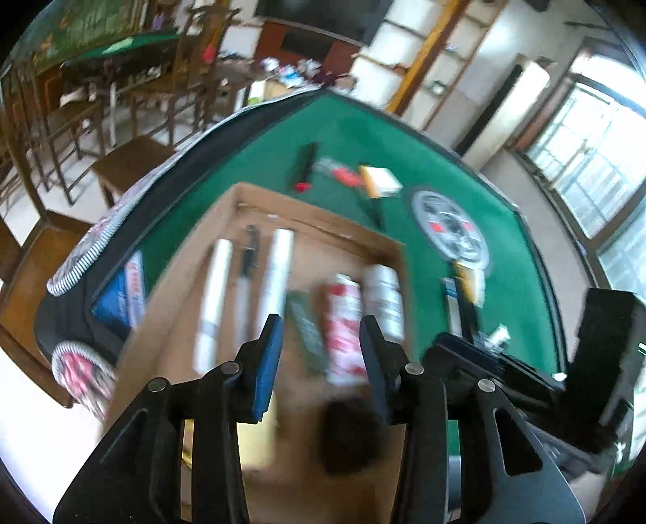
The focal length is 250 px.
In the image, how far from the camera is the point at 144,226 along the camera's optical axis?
21.3 centimetres

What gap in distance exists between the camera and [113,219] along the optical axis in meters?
0.191

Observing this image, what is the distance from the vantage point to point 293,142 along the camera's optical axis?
15.84 inches

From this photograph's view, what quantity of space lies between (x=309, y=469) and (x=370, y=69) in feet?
8.827

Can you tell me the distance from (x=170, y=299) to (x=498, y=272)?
54.8 cm

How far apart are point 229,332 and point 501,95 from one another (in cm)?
242.6

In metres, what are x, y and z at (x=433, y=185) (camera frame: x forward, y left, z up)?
(0.504, -0.257, 0.180)

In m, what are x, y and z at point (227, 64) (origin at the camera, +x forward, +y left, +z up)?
(1.729, 0.908, 1.967)

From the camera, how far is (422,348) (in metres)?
0.256

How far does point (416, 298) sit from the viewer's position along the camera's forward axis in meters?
0.296

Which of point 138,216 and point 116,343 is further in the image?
point 138,216

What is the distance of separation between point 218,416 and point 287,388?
0.443ft

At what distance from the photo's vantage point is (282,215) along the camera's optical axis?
0.270 meters

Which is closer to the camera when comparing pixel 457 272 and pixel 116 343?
pixel 116 343

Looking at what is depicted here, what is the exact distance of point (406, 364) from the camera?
77mm

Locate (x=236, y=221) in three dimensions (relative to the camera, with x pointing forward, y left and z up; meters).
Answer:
(0.259, 0.091, 0.048)

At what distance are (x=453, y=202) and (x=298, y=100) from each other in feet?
1.478

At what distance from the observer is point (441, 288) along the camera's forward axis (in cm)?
32.4

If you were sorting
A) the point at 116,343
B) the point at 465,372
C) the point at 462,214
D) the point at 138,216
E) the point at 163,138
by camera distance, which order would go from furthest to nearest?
the point at 163,138 → the point at 462,214 → the point at 138,216 → the point at 116,343 → the point at 465,372

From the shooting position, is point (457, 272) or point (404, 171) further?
point (404, 171)

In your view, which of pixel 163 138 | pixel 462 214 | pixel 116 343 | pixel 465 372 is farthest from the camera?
pixel 163 138

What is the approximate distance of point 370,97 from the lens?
2066 millimetres

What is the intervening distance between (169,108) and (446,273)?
1478mm
